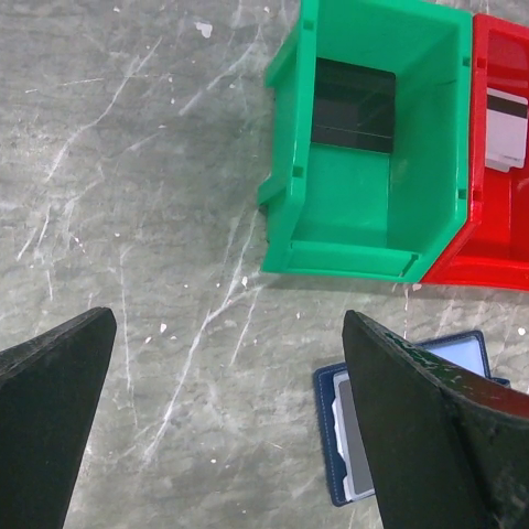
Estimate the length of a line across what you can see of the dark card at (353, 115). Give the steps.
True size ≈ 6.5 cm
Edges: (351, 148), (357, 67)
Size in pixels = √((357 - 351)² + (148 - 67)²) = 81 px
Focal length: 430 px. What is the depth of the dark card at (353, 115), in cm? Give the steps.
Depth = focal length · true size / size in pixels = 430 · 6.5 / 81 = 34.5 cm
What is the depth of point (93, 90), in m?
0.299
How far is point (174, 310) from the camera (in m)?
0.305
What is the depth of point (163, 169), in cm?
30.8
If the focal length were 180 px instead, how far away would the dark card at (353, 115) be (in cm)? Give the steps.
Depth = focal length · true size / size in pixels = 180 · 6.5 / 81 = 14.4 cm
